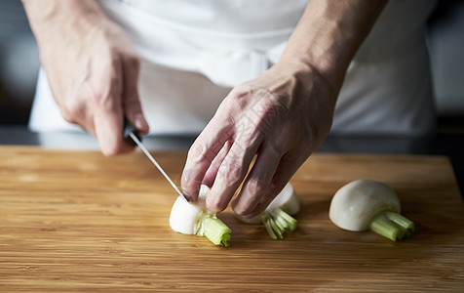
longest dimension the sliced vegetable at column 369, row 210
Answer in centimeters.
6.9 cm

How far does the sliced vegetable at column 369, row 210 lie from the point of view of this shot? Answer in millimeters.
642 mm

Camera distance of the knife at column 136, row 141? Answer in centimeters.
69.2 cm

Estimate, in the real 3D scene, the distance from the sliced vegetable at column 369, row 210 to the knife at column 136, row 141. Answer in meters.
0.209 m

